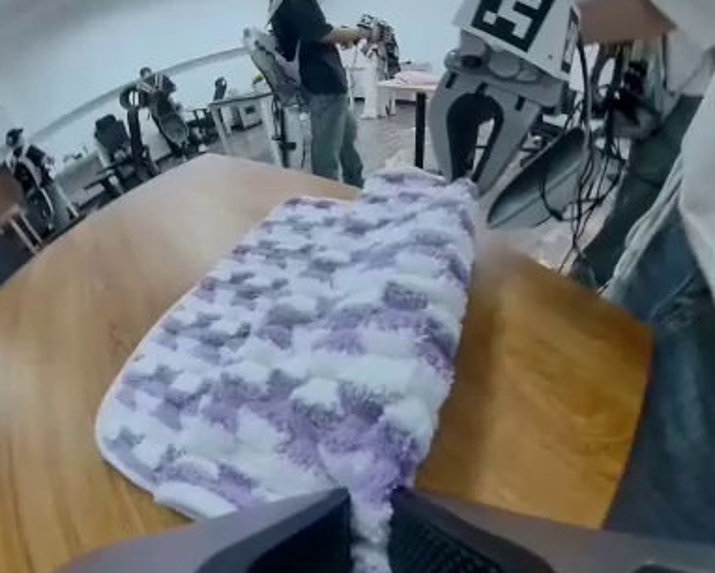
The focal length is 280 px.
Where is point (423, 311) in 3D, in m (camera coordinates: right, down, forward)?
(0.035, 0.013, 0.144)

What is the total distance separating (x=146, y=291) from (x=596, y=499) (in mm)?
450

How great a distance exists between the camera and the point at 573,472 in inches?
4.81

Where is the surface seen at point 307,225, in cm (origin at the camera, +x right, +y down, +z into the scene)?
(-5.8, -7.3, 33.6)

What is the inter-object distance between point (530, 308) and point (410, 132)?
12.937ft

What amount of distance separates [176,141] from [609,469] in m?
5.237

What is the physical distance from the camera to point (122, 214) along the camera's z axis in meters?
0.504

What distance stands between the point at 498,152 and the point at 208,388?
0.311 metres

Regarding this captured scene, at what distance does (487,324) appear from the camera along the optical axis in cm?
21.7

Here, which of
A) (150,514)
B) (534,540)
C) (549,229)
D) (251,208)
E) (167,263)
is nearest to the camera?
(534,540)

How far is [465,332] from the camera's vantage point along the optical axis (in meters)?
0.212

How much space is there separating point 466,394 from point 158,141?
5.581 metres

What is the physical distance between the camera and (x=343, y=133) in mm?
1684

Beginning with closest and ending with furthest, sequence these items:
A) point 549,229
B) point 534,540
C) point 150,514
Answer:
point 534,540, point 150,514, point 549,229

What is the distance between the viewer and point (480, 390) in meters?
0.173

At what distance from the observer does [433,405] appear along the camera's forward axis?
0.376ft

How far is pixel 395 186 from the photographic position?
297 mm

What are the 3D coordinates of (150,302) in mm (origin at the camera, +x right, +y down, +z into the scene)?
(-223, 8, 269)

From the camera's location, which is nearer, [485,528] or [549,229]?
[485,528]

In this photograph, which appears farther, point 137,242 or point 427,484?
point 137,242

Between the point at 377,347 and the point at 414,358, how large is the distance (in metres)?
0.019

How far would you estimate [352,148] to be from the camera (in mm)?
1837

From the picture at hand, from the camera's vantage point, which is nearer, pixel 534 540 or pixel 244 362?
pixel 534 540
